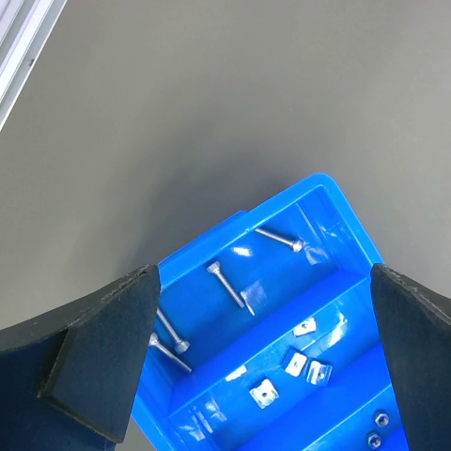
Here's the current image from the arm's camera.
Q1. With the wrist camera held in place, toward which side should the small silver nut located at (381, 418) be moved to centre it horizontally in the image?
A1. Left.

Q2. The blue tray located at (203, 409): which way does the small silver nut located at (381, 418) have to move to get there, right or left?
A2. Left.

